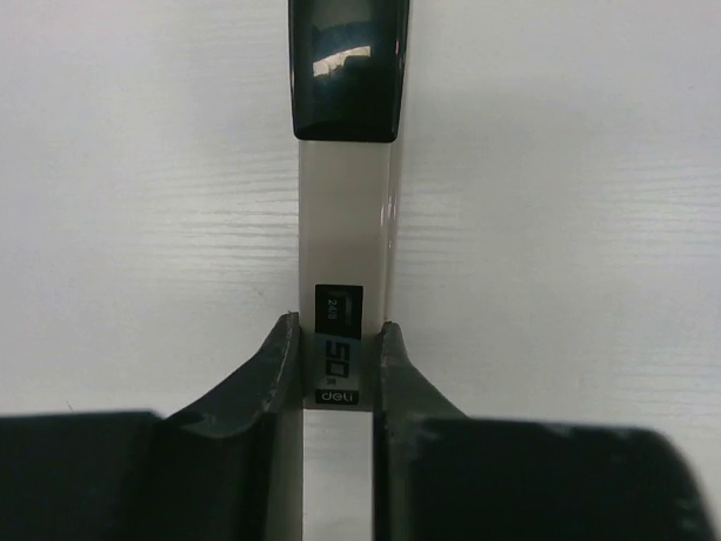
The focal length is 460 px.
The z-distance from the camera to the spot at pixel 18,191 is 0.163 m.
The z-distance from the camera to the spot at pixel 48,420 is 0.033 m.
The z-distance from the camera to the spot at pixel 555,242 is 0.167 m.
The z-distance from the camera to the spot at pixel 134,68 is 0.157 m.
